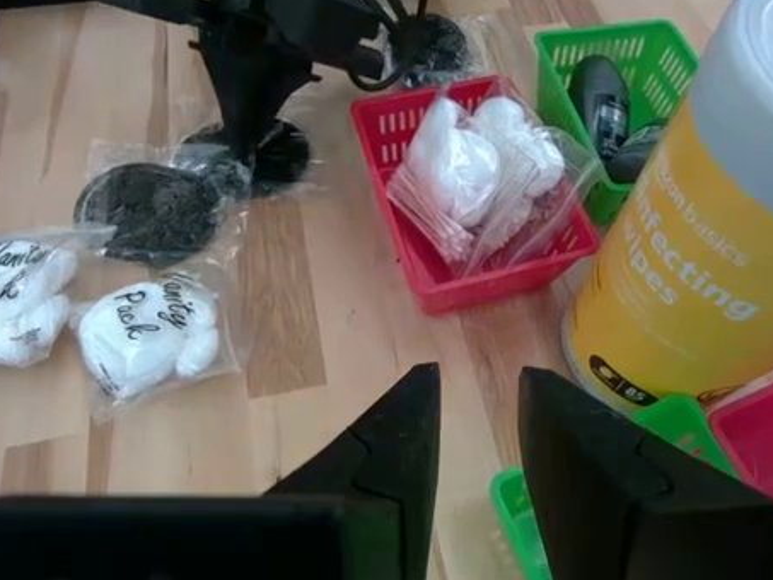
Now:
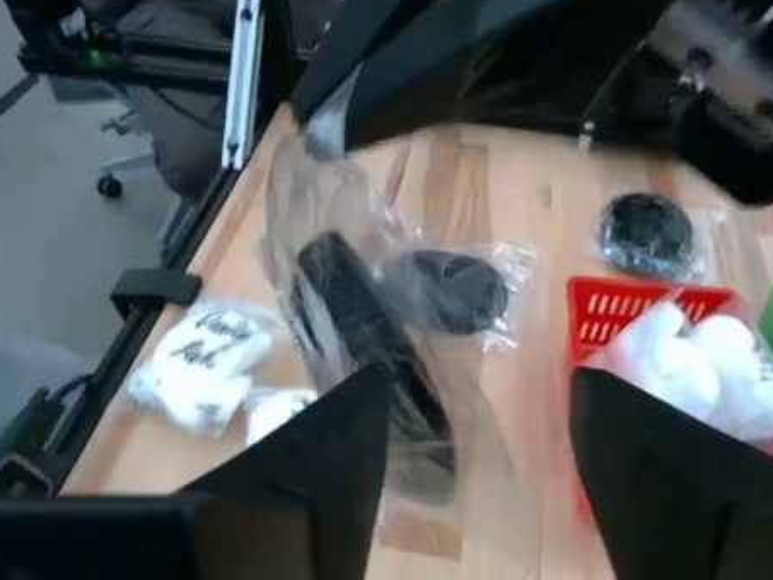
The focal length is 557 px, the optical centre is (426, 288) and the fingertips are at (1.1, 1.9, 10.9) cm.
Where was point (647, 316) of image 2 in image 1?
[428, 116]
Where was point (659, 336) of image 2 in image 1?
[442, 131]
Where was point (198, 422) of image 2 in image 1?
[20, 351]
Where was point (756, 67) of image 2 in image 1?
out of view
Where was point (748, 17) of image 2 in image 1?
out of view
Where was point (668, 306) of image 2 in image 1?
[442, 101]
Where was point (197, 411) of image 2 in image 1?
[14, 343]
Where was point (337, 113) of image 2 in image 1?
out of view
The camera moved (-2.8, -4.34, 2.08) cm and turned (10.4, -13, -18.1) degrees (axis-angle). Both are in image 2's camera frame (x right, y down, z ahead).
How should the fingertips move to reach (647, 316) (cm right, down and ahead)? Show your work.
Same point in image 1: (428, 116)
Lens distortion: small
Corrected for the turn = (428, 116) rotated by (-10.4, 13, 18.1) degrees = (591, 246)
Disparity in y = 246 - 316 = -70 px
Pixels from centre = 246 - 288 = -42 px
Depth = (focal length × move down - pixels from centre × move ahead) / disparity = (557 × (-4.34) - (-42) × 2.08) / (-70) = (-2417.38 - (-87.36)) / (-70) = -2330.02 / (-70) = 33.3 cm
Right of the camera = (x - centre x) × depth / focal length = (647 - 426) × 33.3 / 557 = 13.2 cm
Down from the camera = (y - centre y) × depth / focal length = (316 - 288) × 33.3 / 557 = 1.7 cm
Offset = (right, down, depth) - fingertips = (13.2, 1.7, 33.3) - (1.1, 1.9, 10.9) = (12.1, -0.2, 22.4) cm
If I closed now, would that point be between the fingertips? no
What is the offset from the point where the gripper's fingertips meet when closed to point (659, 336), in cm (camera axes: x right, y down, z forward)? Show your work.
Same point in image 1: (442, 131)
Lens distortion: small
Corrected for the turn = (442, 131) rotated by (-10.4, 13, 18.1) degrees = (600, 263)
Disparity in y = 263 - 336 = -73 px
Pixels from centre = 263 - 288 = -25 px
Depth = (focal length × move down - pixels from centre × move ahead) / disparity = (557 × (-4.34) - (-25) × 2.08) / (-73) = (-2417.38 - (-52)) / (-73) = -2365.38 / (-73) = 32.4 cm
Right of the camera = (x - centre x) × depth / focal length = (659 - 426) × 32.4 / 557 = 13.6 cm
Down from the camera = (y - centre y) × depth / focal length = (336 - 288) × 32.4 / 557 = 2.8 cm
Offset = (right, down, depth) - fingertips = (13.6, 2.8, 32.4) - (1.1, 1.9, 10.9) = (12.5, 0.9, 21.5) cm
If I closed now, would that point be between the fingertips? no
